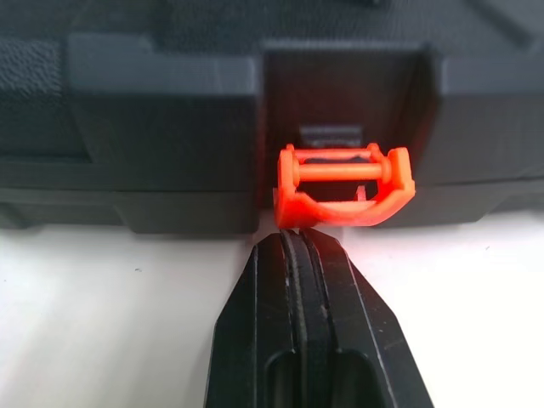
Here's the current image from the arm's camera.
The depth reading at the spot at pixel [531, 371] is 8.9 centimetres.
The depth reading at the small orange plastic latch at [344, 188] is 7.5 centimetres.
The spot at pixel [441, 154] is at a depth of 7.4 centimetres.
